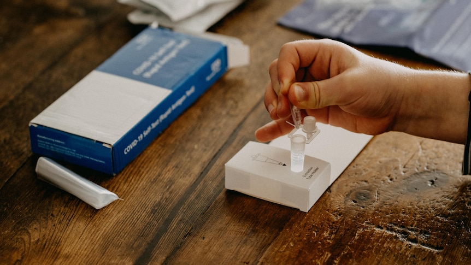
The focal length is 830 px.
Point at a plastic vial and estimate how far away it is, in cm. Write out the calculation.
Position in the image: (298, 152)
Opposite edges: (296, 171), (298, 134)
Size in the image = sqrt((298 - 296)**2 + (171 - 134)**2) = 37 px
Physical size ~ 2.5 cm
Distance = focal length * physical size / size in the image = 830 * 2.5 / 37 = 56.1 cm
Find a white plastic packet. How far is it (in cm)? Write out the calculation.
Position in the image: (73, 183)
Opposite edges: (36, 164), (110, 202)
Size in the image = sqrt((110 - 36)**2 + (202 - 164)**2) = 83 px
Physical size ~ 5.7 cm
Distance = focal length * physical size / size in the image = 830 * 5.7 / 83 = 57.0 cm
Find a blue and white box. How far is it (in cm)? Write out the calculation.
Position in the image: (128, 99)
Opposite edges: (41, 154), (219, 41)
Size in the image = sqrt((219 - 41)**2 + (154 - 41)**2) = 211 px
Physical size ~ 16.0 cm
Distance = focal length * physical size / size in the image = 830 * 16.0 / 211 = 62.9 cm
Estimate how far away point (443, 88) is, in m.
0.563
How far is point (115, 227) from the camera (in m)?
0.537
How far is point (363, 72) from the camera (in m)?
0.548
